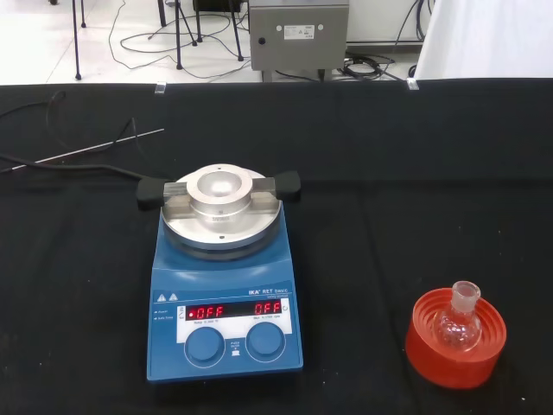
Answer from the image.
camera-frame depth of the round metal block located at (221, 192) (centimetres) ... 61.5
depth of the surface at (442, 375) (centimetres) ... 53.9
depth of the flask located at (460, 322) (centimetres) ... 53.7
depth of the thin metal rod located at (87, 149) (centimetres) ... 86.3
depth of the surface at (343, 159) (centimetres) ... 85.2
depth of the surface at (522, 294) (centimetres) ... 64.4
